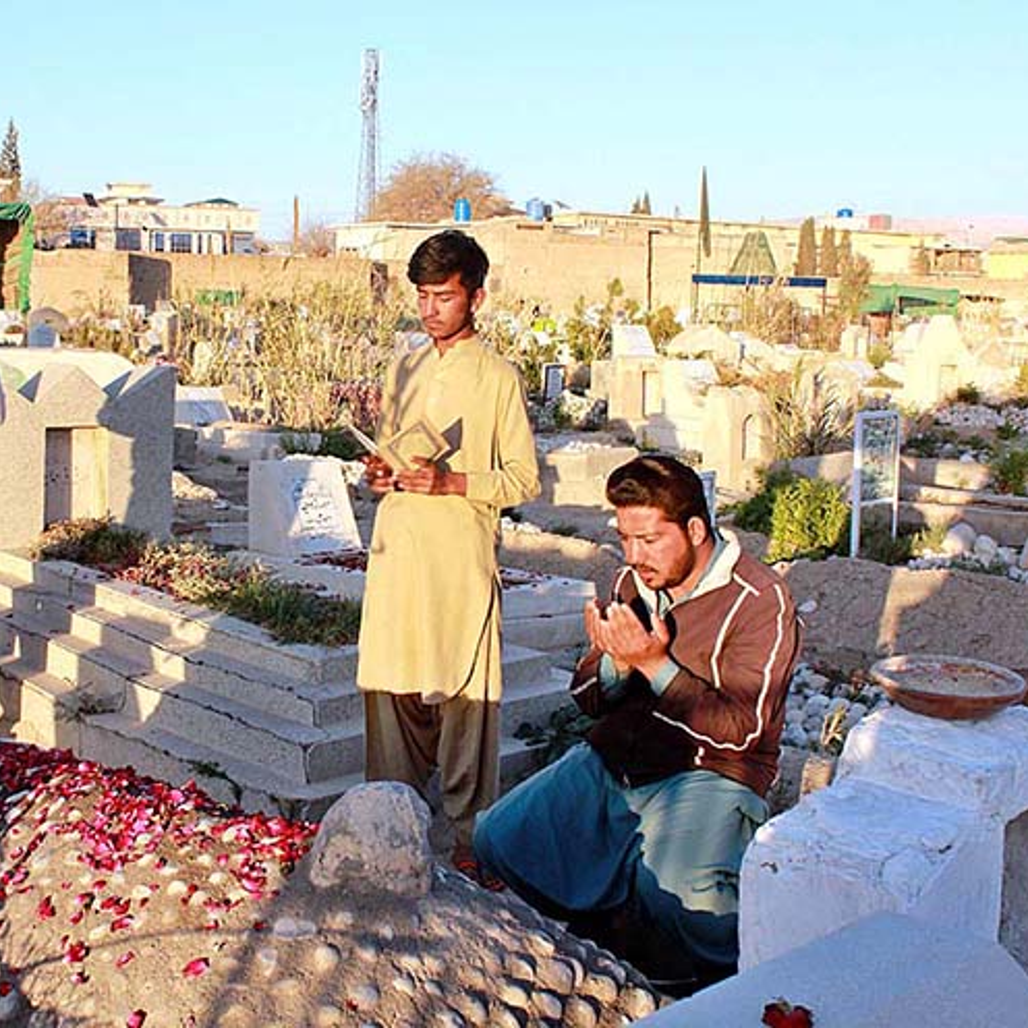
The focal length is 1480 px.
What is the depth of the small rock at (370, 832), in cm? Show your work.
Endpoints: (305, 860), (435, 860)
True span ~ 25.8 cm
Span in pixels = 435 - 305 = 130 px
Depth = focal length * true span / span in pixels = 1480 * 25.8 / 130 = 293.7 cm
